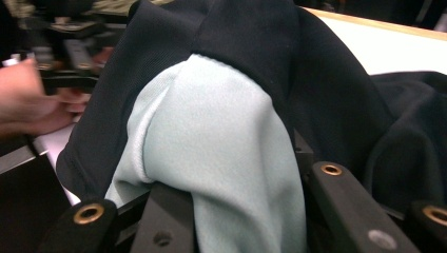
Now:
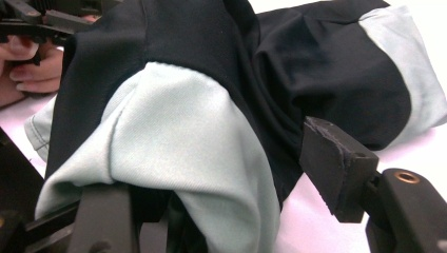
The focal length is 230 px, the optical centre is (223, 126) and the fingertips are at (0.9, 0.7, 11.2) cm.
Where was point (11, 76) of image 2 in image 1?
[67, 109]
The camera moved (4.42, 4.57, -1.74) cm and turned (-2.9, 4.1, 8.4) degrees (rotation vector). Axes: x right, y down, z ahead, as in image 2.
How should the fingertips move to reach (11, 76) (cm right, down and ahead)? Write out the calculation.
Same point in image 1: (67, 109)
Lens distortion: small
With the camera's turn undone = (67, 109) rotated by (2.9, -4.1, -8.4) degrees = (40, 122)
Shift in y = 122 - 76 = 46 px
Pixels from centre = 122 - 126 = -4 px
Depth = (focal length * move down - pixels from centre * move ahead) / shift = (230 * 4.57 - (-4) * (-1.74)) / 46 = (1051.1 - 6.96) / 46 = 1044.14 / 46 = 22.7 cm
Right of the camera ~ -21.1 cm
Down from the camera ~ -5.0 cm
Offset = (right, down, depth) - fingertips = (-21.1, -5.0, 22.7) - (0.9, 0.7, 11.2) = (-22.0, -5.7, 11.5) cm
Between the fingers? no
